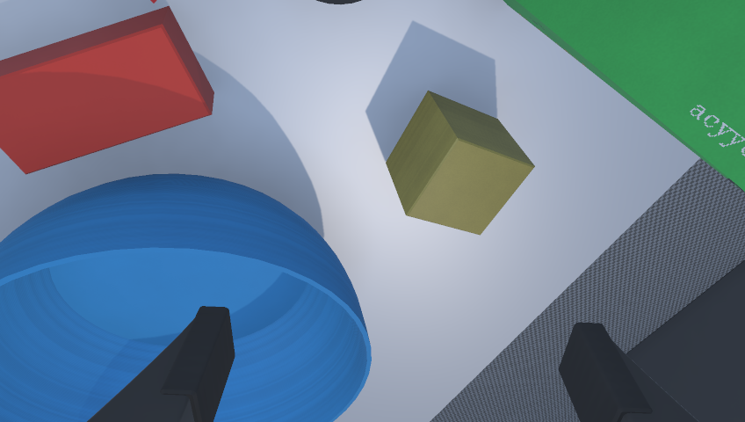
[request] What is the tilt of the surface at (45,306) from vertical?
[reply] Roughly 36°.
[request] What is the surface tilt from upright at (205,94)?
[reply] Roughly 2°.
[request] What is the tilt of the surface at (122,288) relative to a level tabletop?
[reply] Roughly 0°.
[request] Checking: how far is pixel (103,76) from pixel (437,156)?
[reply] Roughly 15.5 cm.
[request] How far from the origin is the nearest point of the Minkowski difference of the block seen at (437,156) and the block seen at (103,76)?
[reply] Roughly 10.6 cm.
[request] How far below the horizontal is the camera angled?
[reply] Roughly 48°.
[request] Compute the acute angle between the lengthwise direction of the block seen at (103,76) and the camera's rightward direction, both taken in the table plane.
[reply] Roughly 14°.
